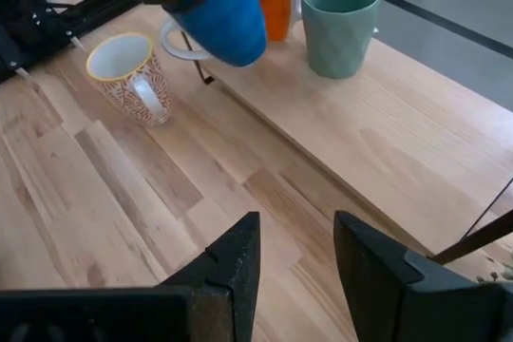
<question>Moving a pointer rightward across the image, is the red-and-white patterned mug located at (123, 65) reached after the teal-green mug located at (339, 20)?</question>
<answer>no</answer>
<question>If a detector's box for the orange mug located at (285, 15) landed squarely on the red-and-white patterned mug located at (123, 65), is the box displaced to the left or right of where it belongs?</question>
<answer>left</answer>
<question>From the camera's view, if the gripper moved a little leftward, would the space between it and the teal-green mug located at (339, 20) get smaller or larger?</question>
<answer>larger</answer>
